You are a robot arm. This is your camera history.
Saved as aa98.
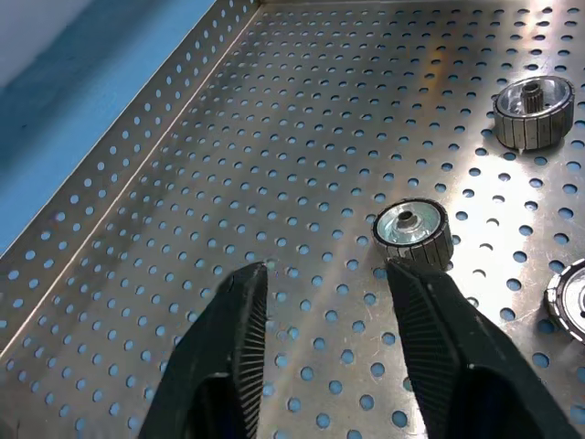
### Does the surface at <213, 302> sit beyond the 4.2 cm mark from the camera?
Yes

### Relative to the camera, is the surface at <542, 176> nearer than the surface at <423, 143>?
Yes

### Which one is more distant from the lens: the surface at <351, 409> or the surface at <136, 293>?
Probably the surface at <136, 293>.

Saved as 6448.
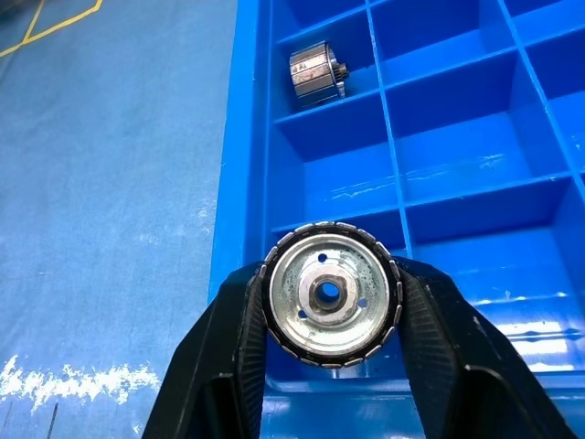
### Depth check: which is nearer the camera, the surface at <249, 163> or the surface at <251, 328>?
Looks like the surface at <251, 328>.

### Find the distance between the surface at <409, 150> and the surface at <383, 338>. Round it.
About 11 cm apart.

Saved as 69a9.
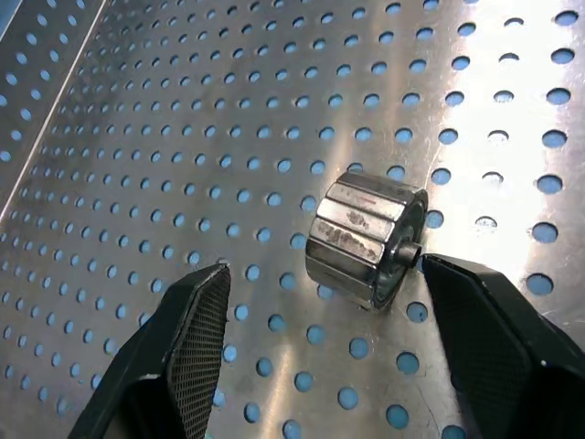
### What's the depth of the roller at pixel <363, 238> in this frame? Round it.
Somewhere near 10 cm.

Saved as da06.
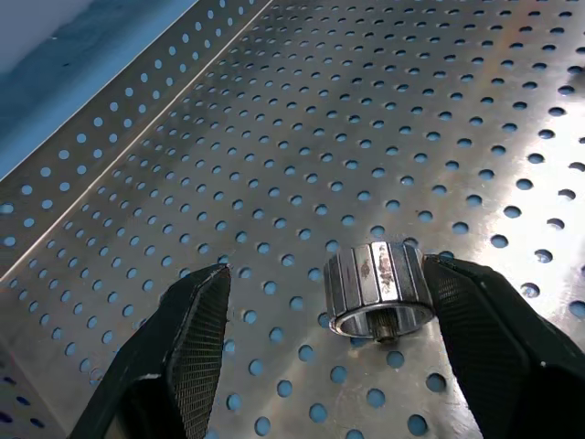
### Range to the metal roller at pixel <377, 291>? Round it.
Somewhere near 12 cm.

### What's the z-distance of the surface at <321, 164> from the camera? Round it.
22 cm or so.

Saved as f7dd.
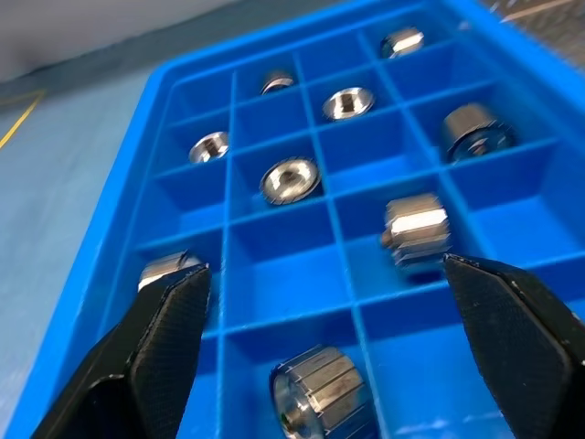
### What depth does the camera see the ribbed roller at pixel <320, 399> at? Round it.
About 12 cm from the camera.

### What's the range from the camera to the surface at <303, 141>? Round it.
The depth is 21 cm.

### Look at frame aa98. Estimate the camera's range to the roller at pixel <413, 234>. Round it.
Estimated at 19 cm.

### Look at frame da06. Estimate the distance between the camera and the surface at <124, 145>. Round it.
That's 29 cm.

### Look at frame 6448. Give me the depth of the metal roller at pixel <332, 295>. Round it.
Depth: 10 cm.

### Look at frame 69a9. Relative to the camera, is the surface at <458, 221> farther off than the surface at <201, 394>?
Yes

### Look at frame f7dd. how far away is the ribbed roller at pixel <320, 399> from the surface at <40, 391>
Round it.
My estimate is 10 cm.

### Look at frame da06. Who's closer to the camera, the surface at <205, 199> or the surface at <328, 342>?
The surface at <328, 342> is closest.

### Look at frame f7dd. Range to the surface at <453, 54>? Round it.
Looks like 21 cm.

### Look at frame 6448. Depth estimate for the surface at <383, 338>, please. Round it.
About 9 cm.

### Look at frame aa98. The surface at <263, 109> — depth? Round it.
That's 32 cm.

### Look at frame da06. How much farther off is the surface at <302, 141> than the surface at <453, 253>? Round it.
Close to 7 cm.

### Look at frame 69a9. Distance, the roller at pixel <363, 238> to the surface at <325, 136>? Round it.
I get 8 cm.

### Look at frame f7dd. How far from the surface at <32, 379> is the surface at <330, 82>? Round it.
They're about 21 cm apart.

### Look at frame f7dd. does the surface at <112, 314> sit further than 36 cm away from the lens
No

